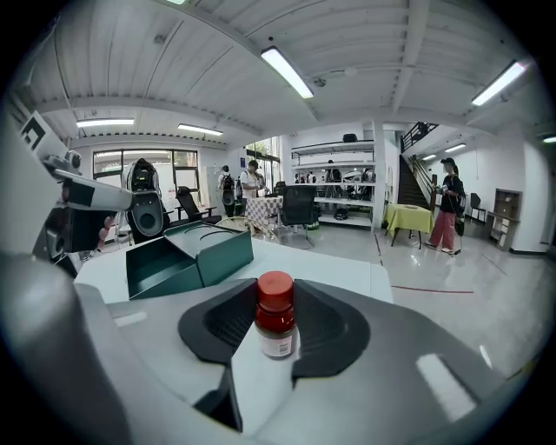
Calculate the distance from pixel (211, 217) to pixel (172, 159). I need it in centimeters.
322.8cm.
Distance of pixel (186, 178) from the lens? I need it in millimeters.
4021mm.
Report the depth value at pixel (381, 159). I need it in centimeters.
234.5cm.
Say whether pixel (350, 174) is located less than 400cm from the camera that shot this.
Yes.
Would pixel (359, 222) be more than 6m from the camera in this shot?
No.
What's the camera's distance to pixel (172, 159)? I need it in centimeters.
350.8cm.
